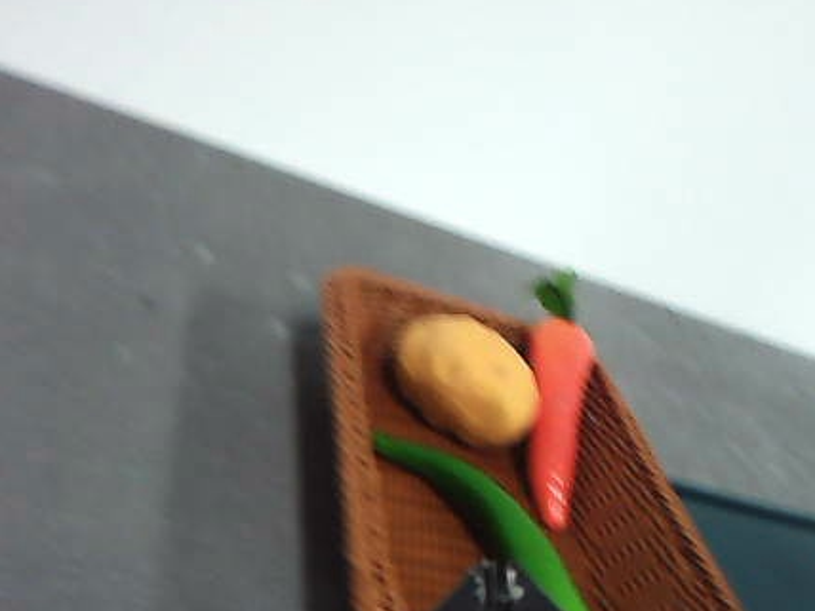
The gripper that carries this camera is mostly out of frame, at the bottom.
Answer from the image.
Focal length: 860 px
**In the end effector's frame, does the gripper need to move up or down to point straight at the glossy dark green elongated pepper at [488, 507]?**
down

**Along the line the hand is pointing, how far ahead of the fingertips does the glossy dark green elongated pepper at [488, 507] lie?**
27.6 cm

